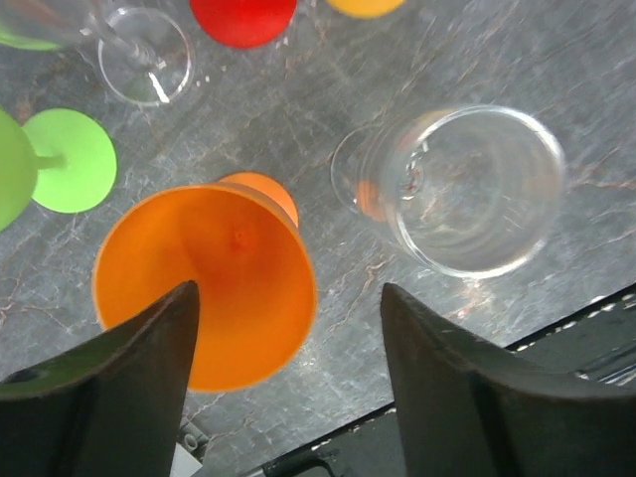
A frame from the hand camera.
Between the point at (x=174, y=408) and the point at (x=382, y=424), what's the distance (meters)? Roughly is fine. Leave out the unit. 0.28
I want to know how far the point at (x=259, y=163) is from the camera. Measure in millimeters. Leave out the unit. 312
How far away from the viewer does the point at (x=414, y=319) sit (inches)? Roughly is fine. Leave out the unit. 4
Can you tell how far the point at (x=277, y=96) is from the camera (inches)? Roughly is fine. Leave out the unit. 12
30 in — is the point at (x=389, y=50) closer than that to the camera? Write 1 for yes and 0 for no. 1
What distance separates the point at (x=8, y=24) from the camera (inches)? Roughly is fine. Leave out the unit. 5
